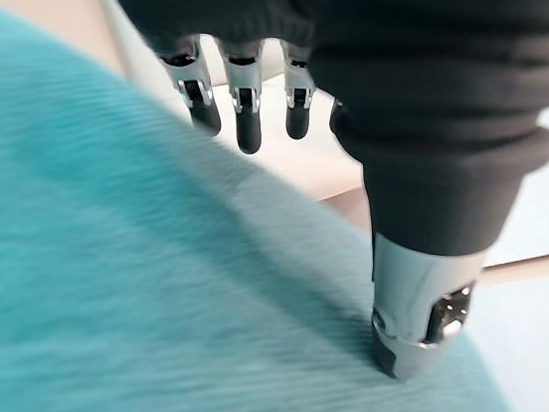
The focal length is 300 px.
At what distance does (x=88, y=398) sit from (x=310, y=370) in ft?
0.148

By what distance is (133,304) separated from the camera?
0.240 ft

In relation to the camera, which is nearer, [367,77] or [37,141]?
[367,77]

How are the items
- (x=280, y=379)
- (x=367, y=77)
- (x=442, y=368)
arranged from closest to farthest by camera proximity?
1. (x=367, y=77)
2. (x=280, y=379)
3. (x=442, y=368)

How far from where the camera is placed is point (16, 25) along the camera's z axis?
8.4 cm

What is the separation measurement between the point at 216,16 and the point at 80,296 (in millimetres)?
68

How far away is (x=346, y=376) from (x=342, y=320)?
14mm

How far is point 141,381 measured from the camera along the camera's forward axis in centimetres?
6.3

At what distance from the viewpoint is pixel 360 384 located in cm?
8.0

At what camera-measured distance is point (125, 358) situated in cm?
6.5

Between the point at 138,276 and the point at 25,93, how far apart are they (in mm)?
53

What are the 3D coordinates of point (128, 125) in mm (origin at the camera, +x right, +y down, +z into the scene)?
(-41, -23, 88)

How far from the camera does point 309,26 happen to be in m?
0.061

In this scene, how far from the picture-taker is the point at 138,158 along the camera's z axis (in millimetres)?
85

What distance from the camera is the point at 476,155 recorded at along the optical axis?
49 millimetres

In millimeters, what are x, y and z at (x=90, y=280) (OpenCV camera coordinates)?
(-41, 17, 72)

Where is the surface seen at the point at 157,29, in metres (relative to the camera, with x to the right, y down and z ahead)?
(-0.031, -0.046, 0.082)

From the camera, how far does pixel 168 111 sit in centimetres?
9.8

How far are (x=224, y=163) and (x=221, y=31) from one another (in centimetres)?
3.7

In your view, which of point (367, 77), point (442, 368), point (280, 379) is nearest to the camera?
point (367, 77)

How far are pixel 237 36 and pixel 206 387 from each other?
8.3 centimetres

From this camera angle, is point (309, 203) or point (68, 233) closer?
point (68, 233)

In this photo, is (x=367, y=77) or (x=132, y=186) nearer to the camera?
(x=367, y=77)
